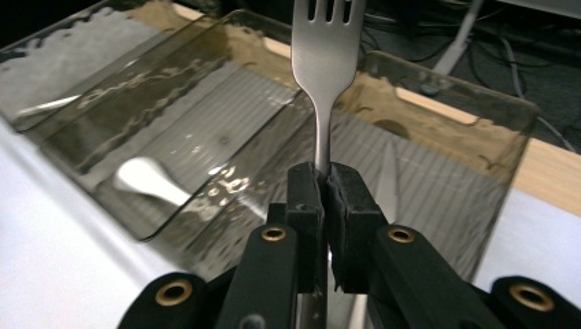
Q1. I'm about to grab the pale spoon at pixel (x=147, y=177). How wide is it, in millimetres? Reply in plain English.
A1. The pale spoon at pixel (x=147, y=177) is roughly 33 mm across.

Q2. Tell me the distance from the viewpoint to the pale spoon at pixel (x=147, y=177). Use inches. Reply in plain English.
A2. The pale spoon at pixel (x=147, y=177) has a depth from the camera of 11.8 in.

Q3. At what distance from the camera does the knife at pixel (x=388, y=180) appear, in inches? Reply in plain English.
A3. Along the camera's viewing axis, the knife at pixel (x=388, y=180) is 11.5 in out.

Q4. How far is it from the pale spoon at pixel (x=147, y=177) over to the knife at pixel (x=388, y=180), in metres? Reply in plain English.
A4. Straight-line distance, the pale spoon at pixel (x=147, y=177) to the knife at pixel (x=388, y=180): 0.241 m.

